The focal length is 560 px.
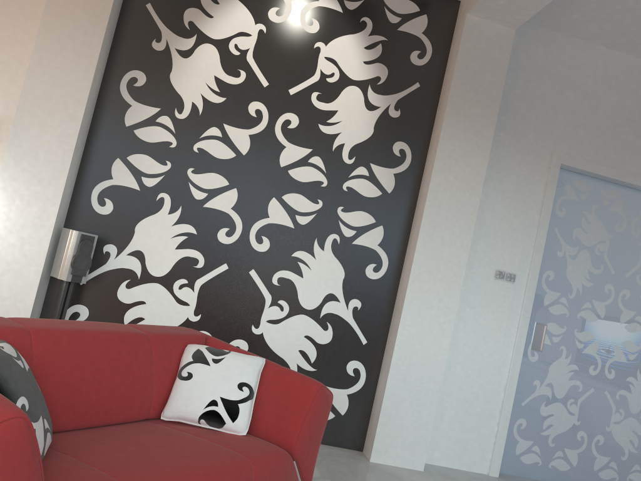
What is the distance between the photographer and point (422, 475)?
3.84m

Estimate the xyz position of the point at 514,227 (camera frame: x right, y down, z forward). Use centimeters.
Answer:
(151, -10, 432)

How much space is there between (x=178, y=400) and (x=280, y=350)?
1.51 m

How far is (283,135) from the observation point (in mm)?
4045

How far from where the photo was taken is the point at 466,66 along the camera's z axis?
4082 mm

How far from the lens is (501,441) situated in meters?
4.22

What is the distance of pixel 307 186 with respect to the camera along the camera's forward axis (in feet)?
13.3

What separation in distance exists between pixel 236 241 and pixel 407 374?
153cm

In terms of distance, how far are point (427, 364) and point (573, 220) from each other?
5.76 feet

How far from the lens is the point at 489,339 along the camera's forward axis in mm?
4255

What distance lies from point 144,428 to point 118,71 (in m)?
2.57

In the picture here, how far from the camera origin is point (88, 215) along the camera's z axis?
12.5ft

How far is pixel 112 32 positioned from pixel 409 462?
3639mm

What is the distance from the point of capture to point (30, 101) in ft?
11.7

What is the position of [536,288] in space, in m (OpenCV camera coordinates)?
(1.73, 0.38, 4.43)

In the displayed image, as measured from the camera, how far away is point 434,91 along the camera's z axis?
4.25m

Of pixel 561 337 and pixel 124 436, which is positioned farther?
pixel 561 337

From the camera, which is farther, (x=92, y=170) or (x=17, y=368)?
(x=92, y=170)

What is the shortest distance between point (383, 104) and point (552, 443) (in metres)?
2.97

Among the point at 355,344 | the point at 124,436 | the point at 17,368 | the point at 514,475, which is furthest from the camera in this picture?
the point at 514,475

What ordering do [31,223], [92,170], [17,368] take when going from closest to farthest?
[17,368] → [31,223] → [92,170]

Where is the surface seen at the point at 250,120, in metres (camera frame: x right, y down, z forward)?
(-0.51, -0.87, 4.01)

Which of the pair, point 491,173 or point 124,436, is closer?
point 124,436
